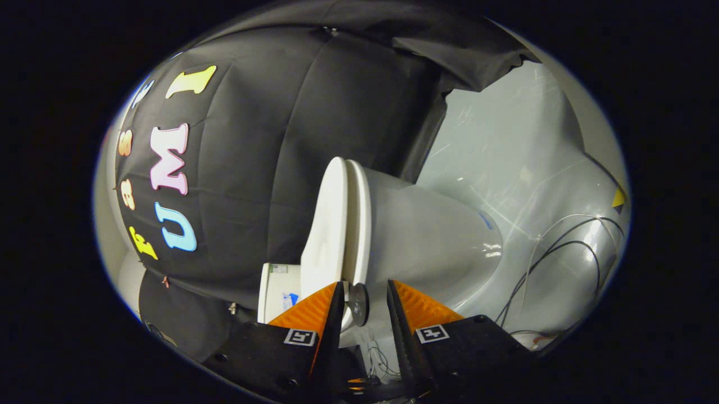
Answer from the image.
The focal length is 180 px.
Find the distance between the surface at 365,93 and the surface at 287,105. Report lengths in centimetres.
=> about 29 cm
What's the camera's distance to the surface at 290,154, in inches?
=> about 24 in
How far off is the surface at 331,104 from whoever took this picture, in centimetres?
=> about 56 cm
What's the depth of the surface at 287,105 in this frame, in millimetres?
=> about 518 mm
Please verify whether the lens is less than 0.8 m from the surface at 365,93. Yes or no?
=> yes
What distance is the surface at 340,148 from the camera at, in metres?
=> about 0.66 m
